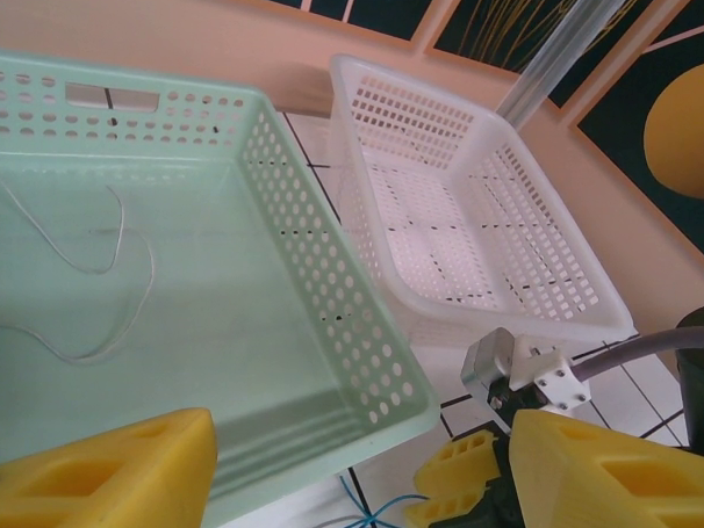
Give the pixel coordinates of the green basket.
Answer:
(336, 319)

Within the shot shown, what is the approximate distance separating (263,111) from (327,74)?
0.22 metres

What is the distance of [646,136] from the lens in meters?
0.65

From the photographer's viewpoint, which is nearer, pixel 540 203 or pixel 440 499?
pixel 440 499

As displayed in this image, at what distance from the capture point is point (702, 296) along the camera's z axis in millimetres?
605

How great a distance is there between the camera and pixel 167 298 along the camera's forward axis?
13.50 inches

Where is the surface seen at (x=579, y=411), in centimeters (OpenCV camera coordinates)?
(23.3, 15.1, 46.5)

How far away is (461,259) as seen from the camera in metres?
0.54

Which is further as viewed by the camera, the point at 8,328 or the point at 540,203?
the point at 540,203

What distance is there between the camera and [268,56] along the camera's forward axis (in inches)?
21.69

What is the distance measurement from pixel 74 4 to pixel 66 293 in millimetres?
295

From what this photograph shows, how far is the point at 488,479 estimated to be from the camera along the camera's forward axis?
245 millimetres

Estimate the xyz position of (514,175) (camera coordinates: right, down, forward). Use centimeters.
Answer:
(19.9, -10.9, 56.2)

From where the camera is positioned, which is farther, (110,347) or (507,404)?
(110,347)

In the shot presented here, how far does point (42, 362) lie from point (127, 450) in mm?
257

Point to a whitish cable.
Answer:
(109, 272)

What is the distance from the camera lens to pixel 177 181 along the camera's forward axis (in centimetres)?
42.1

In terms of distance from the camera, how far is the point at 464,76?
2.329 ft

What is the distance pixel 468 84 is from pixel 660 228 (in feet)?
1.17
